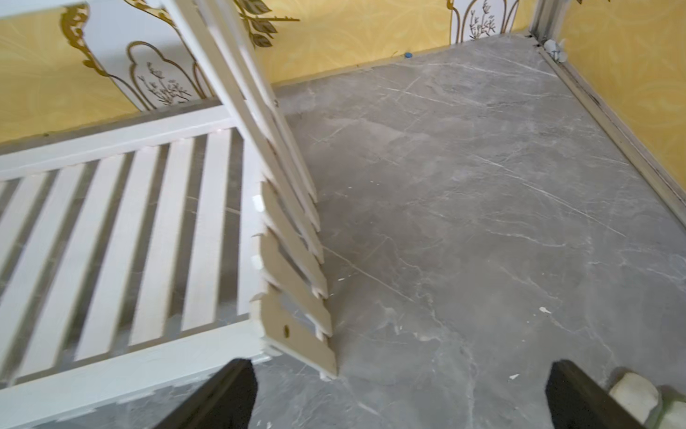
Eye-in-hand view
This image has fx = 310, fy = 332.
Query: The point at (193, 38) — depth? No need to be exact. Use a full sentence.
Result: From the lens, the point at (193, 38) is about 16 centimetres away.
Query: What's the distance from my viewpoint to the point at (507, 95)? No need to be exact. Use a full sentence.
Result: The point at (507, 95) has a depth from the camera of 44 centimetres.
Query: Determine whether the point at (452, 9) or the point at (553, 346) is closer to the camera. Use a full sentence.
Result: Between the point at (452, 9) and the point at (553, 346), the one more in the foreground is the point at (553, 346).
Query: What's the length of the vector from the point at (193, 38) to the point at (650, 270)? No need to be exact. Use a full sentence.
Result: The 3D distance between the point at (193, 38) and the point at (650, 270) comes to 43 centimetres.
Query: Is the separation between the point at (49, 183) and the camera under 24 centimetres? (Y/N)
Result: N.
Query: From this vantage point, how far off is the point at (650, 270)? No need to be exact. Use a full sentence.
Result: The point at (650, 270) lies at roughly 28 centimetres from the camera.
Query: The point at (553, 346) to the point at (452, 9), how far? No need to be exact. Use a full sentence.
Result: The point at (553, 346) and the point at (452, 9) are 50 centimetres apart.
